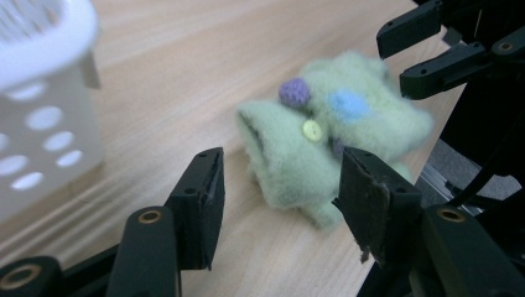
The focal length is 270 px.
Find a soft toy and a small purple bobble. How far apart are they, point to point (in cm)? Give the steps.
Soft toy: at (342, 108), depth ≈ 13.5 cm
Small purple bobble: at (294, 90), depth ≈ 13.7 cm
Gap across the image ≈ 2.6 cm
Depth gap = 13.7 - 13.5 = 0.2 cm
Distance = √(gap across the image² + depth gap²) = √(2.6² + 0.2²) = 2.6 cm
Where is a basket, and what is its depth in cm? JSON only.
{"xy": [50, 139], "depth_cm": 8.9}
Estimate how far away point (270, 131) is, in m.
0.128
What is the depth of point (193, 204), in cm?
6.9
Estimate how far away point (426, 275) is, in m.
0.064
